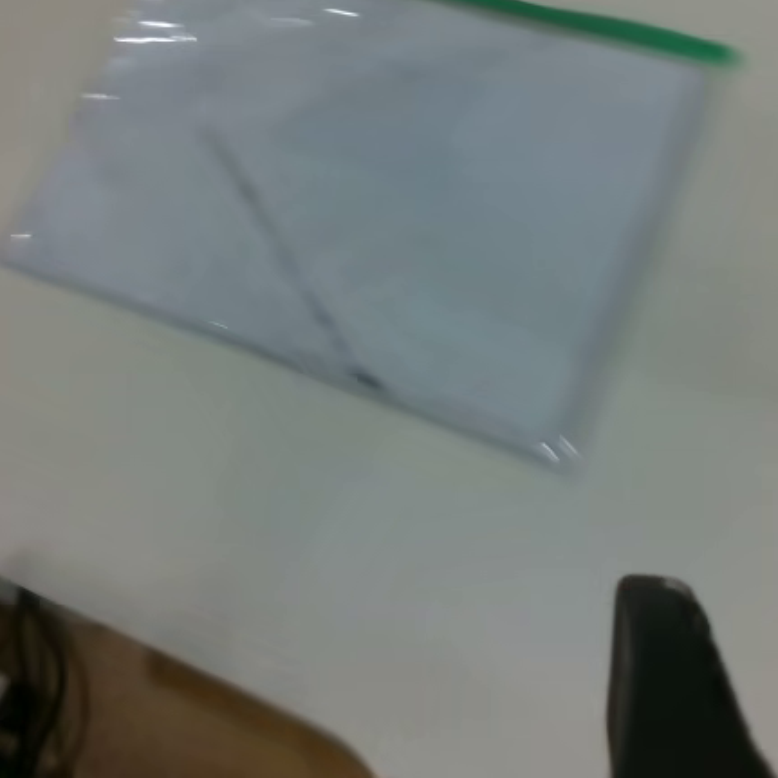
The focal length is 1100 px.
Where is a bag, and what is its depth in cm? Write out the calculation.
Location: (378, 217)
Edge pixels: (107, 62), (643, 258)
Size in the image = sqrt((643 - 107)**2 + (258 - 62)**2) = 571 px
Physical size ~ 30.2 cm
Depth = focal length * physical size / size in the image = 1100 * 30.2 / 571 = 58.2 cm
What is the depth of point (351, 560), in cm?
48.0
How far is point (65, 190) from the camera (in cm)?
57.1
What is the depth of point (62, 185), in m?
0.572
